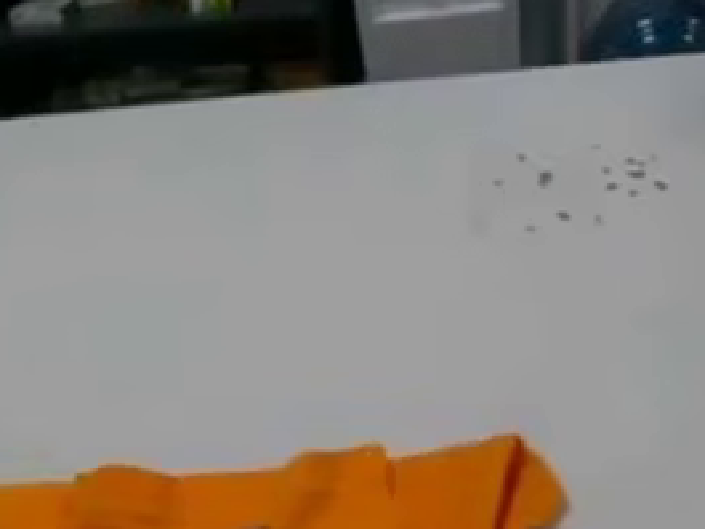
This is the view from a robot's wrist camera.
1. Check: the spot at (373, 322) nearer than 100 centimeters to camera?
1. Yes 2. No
1
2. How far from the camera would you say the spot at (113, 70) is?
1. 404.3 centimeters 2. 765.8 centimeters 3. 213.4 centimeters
3
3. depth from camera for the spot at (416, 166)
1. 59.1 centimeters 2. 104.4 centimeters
1
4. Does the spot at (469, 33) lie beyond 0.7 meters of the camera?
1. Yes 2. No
1
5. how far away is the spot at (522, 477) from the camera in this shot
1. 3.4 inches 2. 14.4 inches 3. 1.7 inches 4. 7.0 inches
2
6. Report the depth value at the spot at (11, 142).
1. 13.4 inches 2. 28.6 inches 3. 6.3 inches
2
